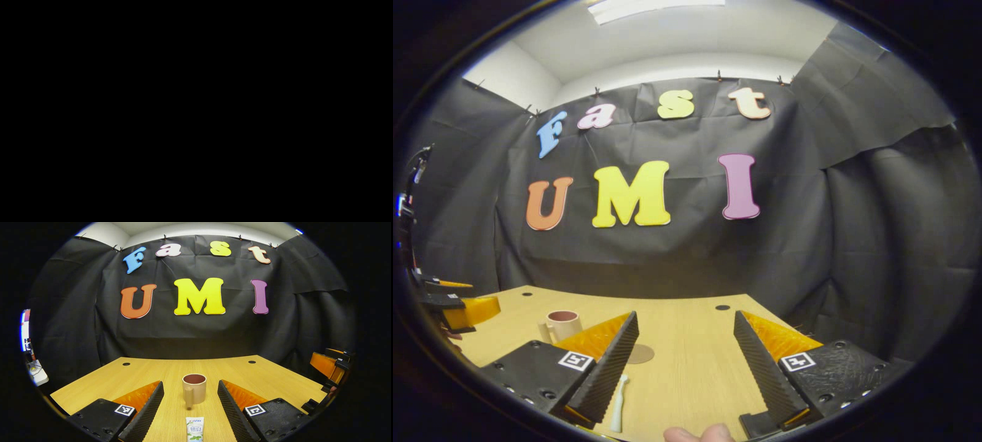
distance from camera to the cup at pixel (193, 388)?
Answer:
roughly 26.7 centimetres
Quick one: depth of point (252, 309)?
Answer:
roughly 71.5 centimetres
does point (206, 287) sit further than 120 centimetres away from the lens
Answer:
no
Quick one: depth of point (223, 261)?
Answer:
roughly 70.2 centimetres
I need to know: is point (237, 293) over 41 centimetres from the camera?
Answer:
yes
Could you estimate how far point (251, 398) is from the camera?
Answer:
roughly 8.1 centimetres
